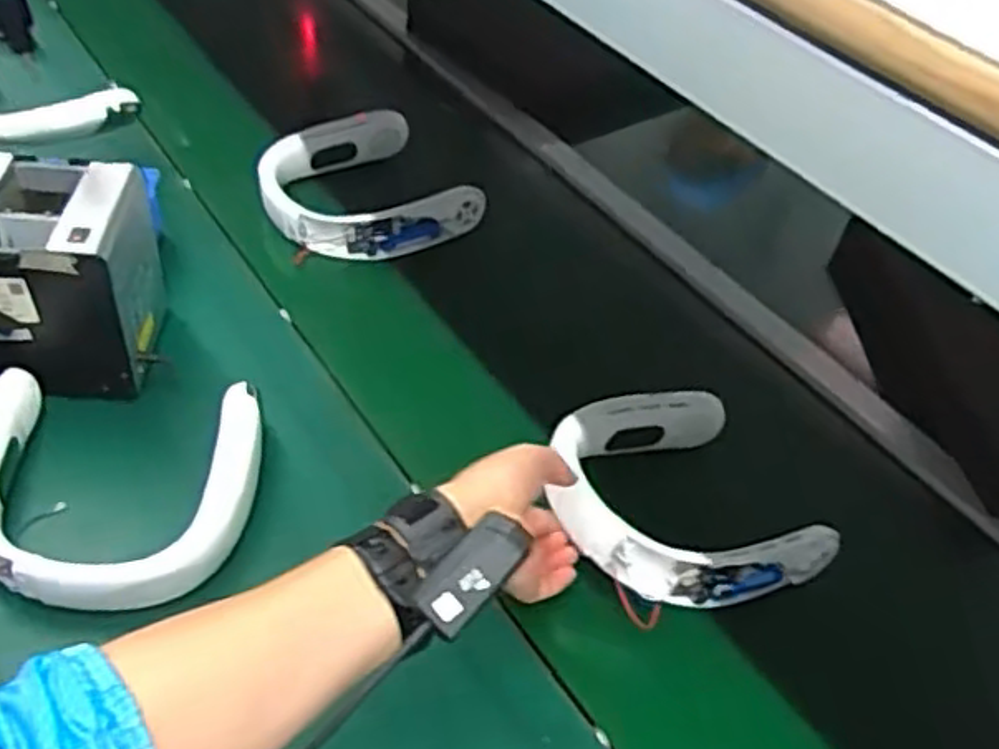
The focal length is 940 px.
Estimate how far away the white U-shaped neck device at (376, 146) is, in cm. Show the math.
Edges: (259, 193), (485, 195)
Actual size ≈ 24.0 cm
Size in pixels = sqrt((485 - 259)^2 + (195 - 193)^2) = 226 px
Distance = focal length * actual size / size in pixels = 940 * 24.0 / 226 = 99.8 cm
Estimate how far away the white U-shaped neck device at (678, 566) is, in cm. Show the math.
Edges: (563, 529), (835, 529)
Actual size ≈ 21.2 cm
Size in pixels = 835 - 563 = 272 px
Distance = focal length * actual size / size in pixels = 940 * 21.2 / 272 = 73.3 cm
